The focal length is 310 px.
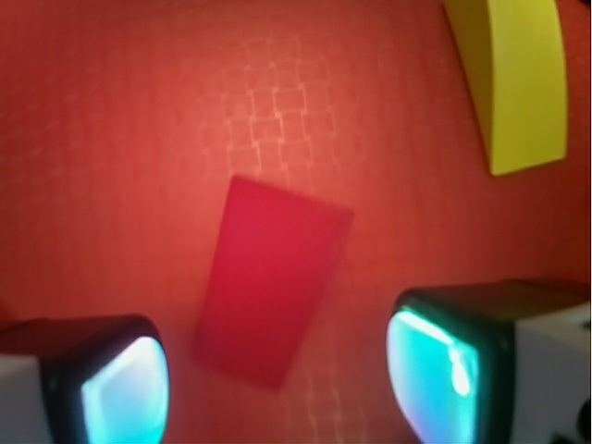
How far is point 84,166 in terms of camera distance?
9.8 cm

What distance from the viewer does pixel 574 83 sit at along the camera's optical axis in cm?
9.3

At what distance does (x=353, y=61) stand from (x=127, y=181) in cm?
8.3

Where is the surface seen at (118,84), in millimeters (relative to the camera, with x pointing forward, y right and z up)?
(98, -54, 47)

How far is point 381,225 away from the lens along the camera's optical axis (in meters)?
0.096

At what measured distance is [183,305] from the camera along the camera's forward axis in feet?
0.322

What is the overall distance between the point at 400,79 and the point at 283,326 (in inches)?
3.42

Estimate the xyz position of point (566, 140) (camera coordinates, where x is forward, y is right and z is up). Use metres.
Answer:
(0.094, 0.097, 0.029)

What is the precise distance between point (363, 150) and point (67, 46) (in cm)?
10.8

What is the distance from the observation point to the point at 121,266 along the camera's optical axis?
0.324ft

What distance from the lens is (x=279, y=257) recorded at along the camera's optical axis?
9.6 centimetres

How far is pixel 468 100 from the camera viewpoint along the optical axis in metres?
0.094

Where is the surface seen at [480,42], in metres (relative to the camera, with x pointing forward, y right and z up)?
(0.082, 0.058, 0.053)

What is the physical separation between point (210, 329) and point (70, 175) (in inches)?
2.74

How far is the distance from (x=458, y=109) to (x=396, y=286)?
0.197 ft

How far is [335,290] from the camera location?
0.097m

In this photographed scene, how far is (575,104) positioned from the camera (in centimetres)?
9.3
